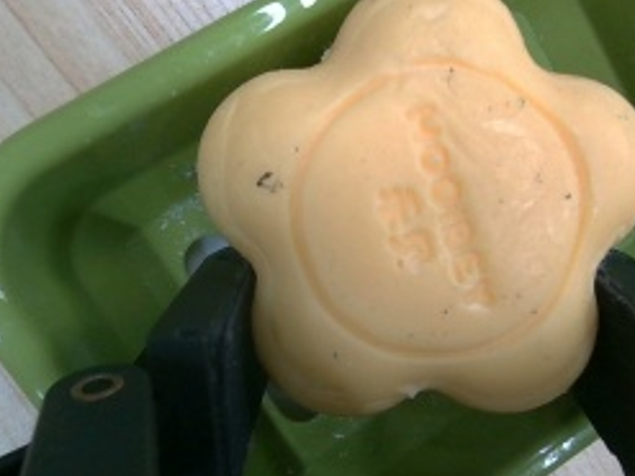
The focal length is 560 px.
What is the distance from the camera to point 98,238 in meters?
0.105

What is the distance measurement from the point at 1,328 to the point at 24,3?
2.74 inches

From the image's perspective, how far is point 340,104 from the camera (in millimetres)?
59

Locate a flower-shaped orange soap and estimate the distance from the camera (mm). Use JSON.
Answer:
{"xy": [422, 199], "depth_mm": 57}

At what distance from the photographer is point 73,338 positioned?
3.49 inches

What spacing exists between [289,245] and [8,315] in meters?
0.045

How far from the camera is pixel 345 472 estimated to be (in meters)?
0.111

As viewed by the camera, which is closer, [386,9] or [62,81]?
[386,9]

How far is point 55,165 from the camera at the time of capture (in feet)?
0.269

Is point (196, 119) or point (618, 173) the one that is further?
point (196, 119)

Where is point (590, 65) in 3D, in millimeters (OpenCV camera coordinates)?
(52, -33, 102)

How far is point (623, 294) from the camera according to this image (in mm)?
64

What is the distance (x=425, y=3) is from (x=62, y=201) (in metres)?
0.064

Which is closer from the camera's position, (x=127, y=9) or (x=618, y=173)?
(x=618, y=173)

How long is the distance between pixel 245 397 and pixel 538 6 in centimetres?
9.0

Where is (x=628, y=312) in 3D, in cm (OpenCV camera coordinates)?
(3.7, 0.9, 6.2)

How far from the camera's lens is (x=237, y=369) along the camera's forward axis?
2.53 inches

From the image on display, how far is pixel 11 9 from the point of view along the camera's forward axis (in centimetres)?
11.8
